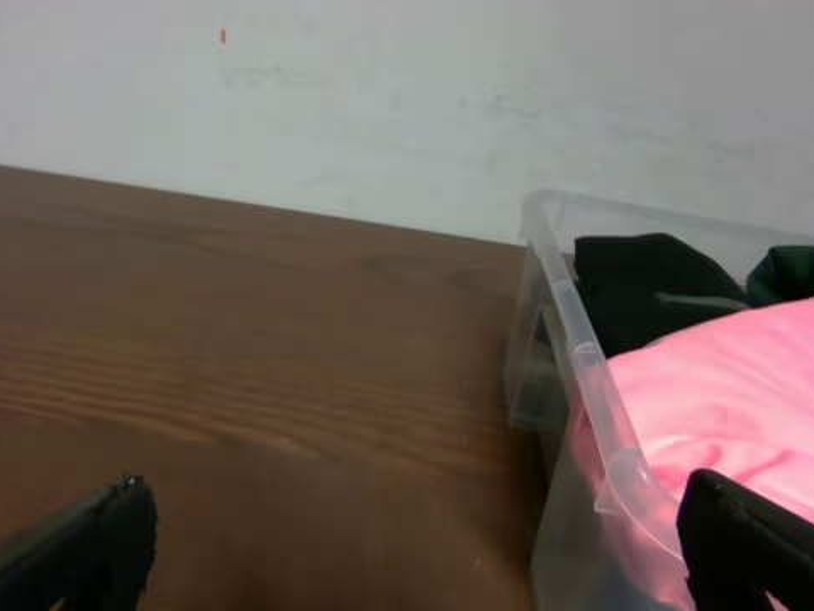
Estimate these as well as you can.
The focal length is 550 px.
The separation between the fingertips and the green garment at (x=802, y=272) measures 35.0cm.
To reach the pink garment at (x=784, y=396), the hand has to go right.
The pink garment at (x=784, y=396) has a depth from the camera of 22.0cm.
